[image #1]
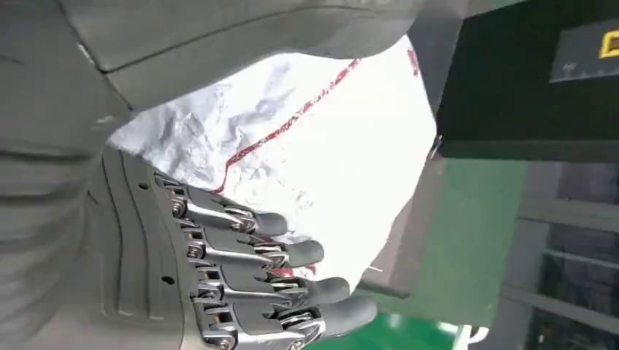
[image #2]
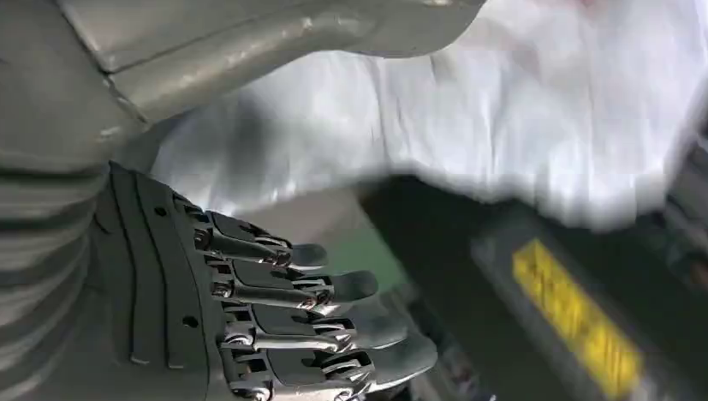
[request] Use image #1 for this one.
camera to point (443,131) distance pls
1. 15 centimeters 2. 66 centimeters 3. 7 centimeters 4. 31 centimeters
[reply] 4
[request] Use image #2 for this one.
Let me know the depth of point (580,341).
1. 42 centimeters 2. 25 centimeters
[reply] 2
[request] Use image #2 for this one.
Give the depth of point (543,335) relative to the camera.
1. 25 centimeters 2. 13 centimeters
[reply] 1
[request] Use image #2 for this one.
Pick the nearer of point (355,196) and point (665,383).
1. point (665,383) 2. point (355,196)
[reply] 1
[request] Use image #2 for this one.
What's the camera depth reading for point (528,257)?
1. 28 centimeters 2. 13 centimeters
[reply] 1
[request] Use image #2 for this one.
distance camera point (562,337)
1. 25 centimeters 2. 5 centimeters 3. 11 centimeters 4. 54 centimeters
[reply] 1
